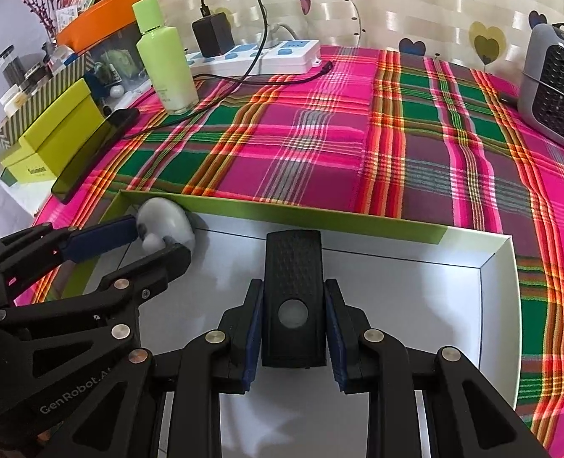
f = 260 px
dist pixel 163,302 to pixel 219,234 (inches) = 2.2
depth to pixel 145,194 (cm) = 15.2
